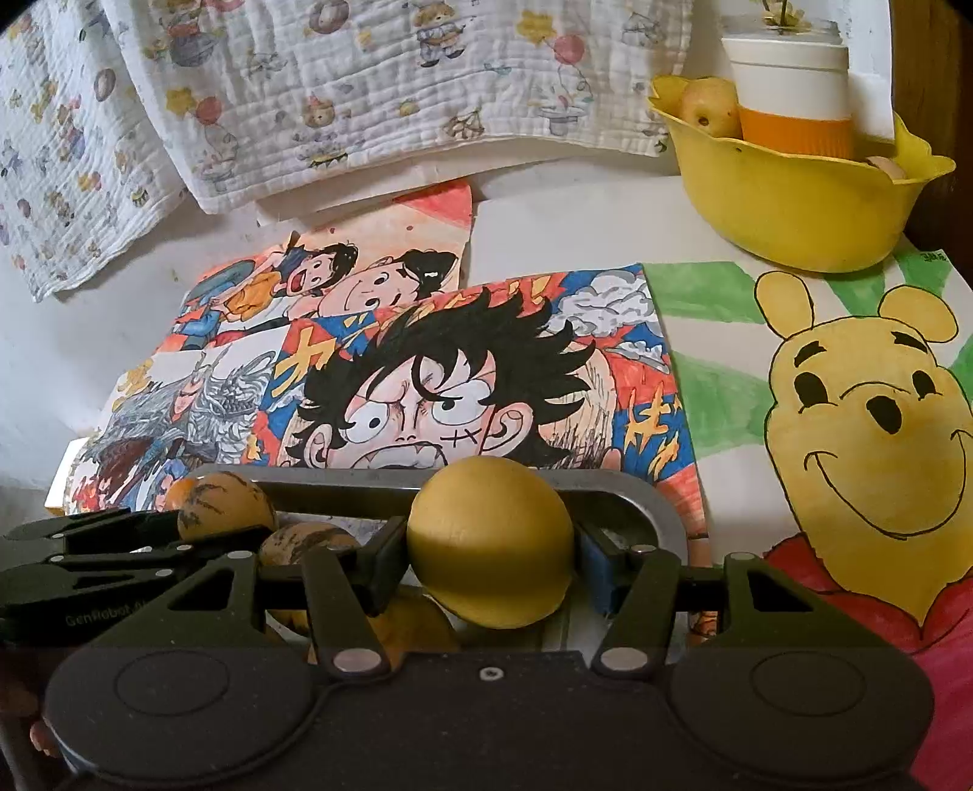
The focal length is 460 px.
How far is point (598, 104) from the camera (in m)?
0.29
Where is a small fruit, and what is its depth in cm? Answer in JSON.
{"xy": [708, 108], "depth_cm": 22.9}
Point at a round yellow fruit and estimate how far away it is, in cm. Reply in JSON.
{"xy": [491, 541], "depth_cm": 12.1}
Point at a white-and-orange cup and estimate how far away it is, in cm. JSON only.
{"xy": [791, 97], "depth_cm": 16.5}
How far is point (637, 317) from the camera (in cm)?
25.1
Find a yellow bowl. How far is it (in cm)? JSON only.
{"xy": [791, 201], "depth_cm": 18.9}
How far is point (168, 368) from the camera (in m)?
0.36
